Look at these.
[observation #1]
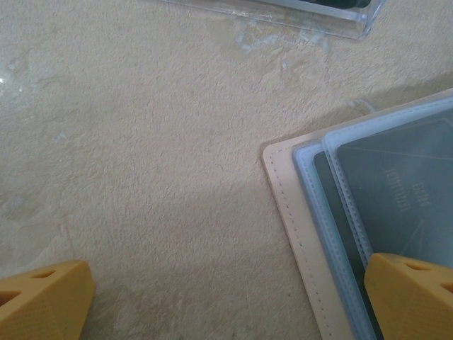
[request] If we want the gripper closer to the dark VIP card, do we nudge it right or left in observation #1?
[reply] Right
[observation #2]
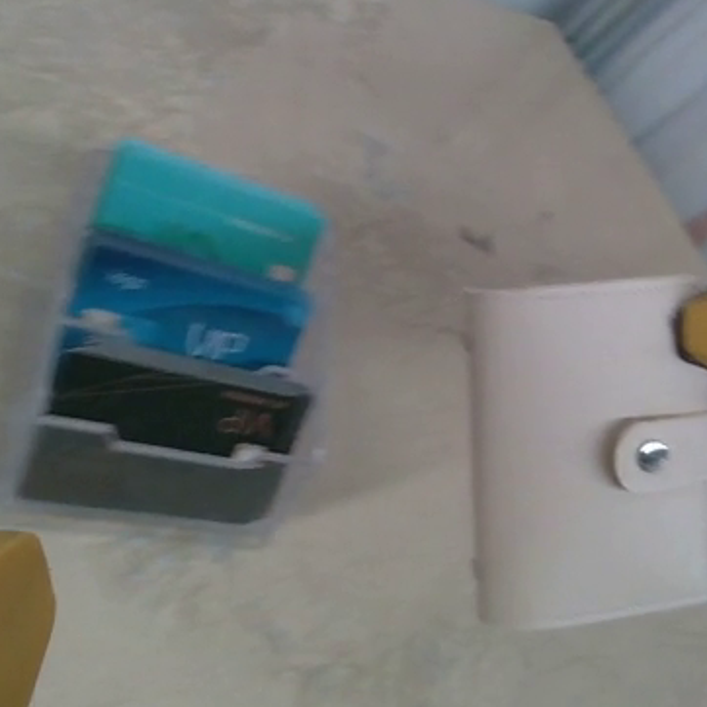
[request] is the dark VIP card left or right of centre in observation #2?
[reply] Left
